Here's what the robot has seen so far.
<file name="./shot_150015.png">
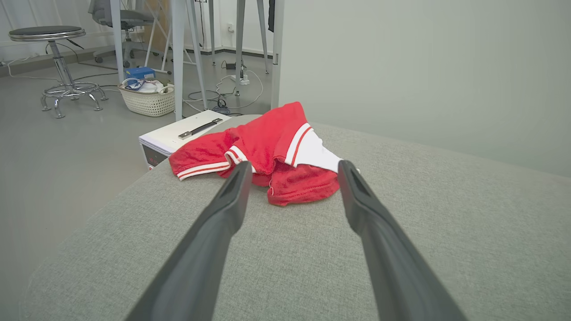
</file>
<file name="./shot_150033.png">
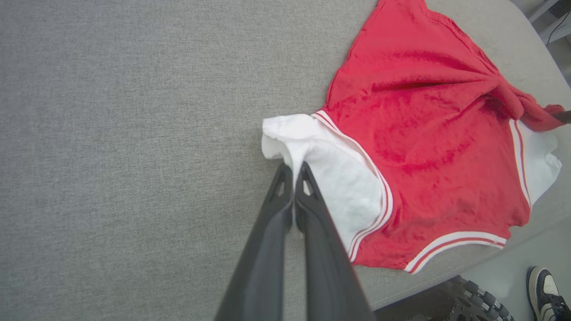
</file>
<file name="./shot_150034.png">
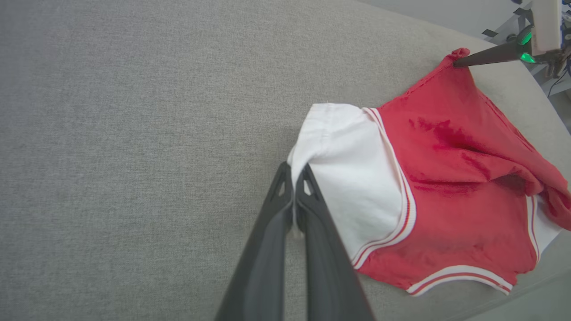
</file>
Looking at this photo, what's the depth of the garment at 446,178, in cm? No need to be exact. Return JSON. {"result_cm": 24}
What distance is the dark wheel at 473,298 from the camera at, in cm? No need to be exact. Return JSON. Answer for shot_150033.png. {"result_cm": 40}
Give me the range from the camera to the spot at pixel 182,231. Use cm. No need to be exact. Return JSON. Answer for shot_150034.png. {"result_cm": 17}
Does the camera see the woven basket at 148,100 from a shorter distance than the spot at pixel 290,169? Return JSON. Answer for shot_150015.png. {"result": false}
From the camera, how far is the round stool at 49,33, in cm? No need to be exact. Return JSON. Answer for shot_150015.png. {"result_cm": 104}
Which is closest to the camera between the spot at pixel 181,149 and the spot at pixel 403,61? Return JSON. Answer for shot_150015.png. {"result": "spot at pixel 181,149"}
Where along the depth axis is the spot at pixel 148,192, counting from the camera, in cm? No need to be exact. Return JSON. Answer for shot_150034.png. {"result_cm": 17}
